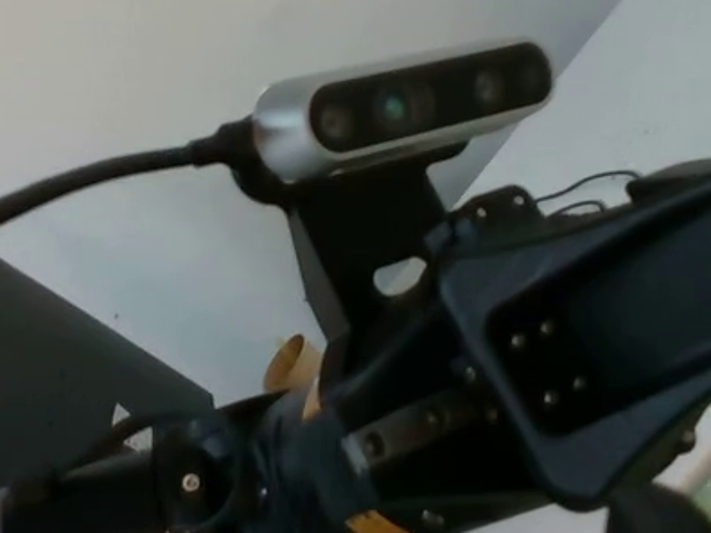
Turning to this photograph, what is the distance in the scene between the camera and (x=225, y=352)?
1.212 m

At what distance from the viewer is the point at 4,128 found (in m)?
1.036

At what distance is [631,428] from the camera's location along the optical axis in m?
0.202

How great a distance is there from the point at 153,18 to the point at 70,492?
2.515 ft

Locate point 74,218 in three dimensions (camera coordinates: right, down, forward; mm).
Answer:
(-290, -50, 1108)

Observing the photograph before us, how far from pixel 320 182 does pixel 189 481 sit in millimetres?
110

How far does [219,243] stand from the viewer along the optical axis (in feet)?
3.786

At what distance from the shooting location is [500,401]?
20.6 cm

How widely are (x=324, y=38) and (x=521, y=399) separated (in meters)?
0.907

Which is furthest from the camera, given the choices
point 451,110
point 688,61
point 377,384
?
point 688,61

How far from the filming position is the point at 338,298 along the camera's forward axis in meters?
0.266

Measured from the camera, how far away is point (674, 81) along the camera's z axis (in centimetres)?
93.1

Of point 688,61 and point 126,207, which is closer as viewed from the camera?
point 688,61

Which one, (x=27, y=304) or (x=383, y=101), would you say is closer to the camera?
(x=383, y=101)

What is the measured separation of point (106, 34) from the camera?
102.4cm

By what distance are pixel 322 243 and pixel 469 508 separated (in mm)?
79

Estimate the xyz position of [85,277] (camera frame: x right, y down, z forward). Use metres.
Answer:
(-0.286, 0.011, 1.138)

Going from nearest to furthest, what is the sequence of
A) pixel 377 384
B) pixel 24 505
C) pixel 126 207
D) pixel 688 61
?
pixel 377 384, pixel 24 505, pixel 688 61, pixel 126 207

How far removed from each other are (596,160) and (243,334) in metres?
0.447

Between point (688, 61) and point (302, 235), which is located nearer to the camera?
point (302, 235)

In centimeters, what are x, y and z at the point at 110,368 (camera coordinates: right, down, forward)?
(-23.9, 10.0, 104.7)

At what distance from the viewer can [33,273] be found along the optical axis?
1.129 m

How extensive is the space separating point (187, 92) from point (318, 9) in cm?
15.1
